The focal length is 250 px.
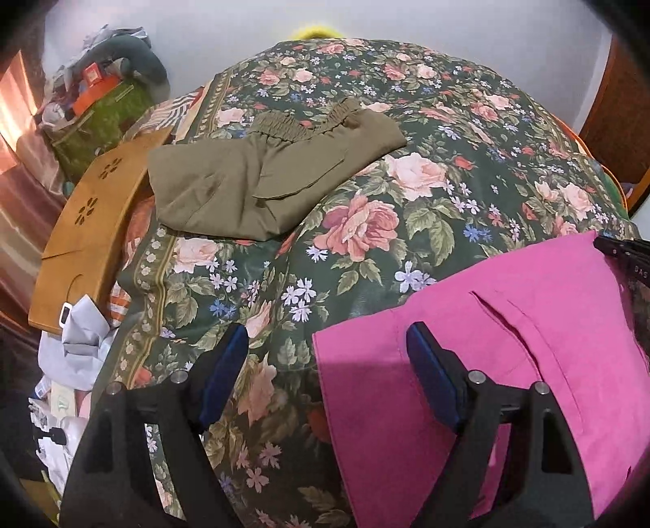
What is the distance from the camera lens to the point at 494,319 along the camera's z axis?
106mm

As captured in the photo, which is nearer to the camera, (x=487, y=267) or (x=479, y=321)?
(x=479, y=321)

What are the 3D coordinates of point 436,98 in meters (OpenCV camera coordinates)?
(0.172, -0.253, 0.299)

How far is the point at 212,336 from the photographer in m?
0.200

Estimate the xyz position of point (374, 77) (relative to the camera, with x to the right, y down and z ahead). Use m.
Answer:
(0.099, -0.379, 0.403)

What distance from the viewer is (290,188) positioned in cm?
26.8

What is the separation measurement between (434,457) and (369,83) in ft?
1.796

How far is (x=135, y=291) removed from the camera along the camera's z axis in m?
0.208

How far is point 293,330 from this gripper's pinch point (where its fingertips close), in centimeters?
1.8

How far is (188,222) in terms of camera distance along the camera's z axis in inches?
9.54

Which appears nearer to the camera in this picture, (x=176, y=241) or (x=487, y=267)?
(x=487, y=267)

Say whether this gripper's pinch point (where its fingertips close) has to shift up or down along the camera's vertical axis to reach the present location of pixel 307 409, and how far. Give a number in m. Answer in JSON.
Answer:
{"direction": "down", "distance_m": 0.035}

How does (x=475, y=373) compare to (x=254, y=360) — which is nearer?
(x=475, y=373)

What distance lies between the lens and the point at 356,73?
404mm

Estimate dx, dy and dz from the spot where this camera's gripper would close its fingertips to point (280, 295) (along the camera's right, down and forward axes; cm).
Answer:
(-2.9, -1.3, 2.7)

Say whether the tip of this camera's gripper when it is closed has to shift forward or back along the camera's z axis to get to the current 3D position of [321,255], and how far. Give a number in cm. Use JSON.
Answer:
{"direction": "forward", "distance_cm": 3.7}

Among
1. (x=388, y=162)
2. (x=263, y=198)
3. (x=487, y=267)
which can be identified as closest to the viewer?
(x=487, y=267)

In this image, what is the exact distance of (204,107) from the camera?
0.392 metres

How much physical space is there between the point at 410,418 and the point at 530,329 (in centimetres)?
7.9

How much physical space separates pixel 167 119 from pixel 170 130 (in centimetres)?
17.8

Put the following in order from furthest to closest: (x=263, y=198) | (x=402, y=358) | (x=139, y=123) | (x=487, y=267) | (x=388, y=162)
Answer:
1. (x=139, y=123)
2. (x=263, y=198)
3. (x=388, y=162)
4. (x=487, y=267)
5. (x=402, y=358)

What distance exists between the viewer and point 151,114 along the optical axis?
23.26 inches

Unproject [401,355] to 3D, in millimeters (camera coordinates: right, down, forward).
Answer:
(34, 42, 103)

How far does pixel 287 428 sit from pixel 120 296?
0.370 meters

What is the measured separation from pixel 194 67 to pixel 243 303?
1.457 m

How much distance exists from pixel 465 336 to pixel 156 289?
10.36 inches

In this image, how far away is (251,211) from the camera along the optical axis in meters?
0.275
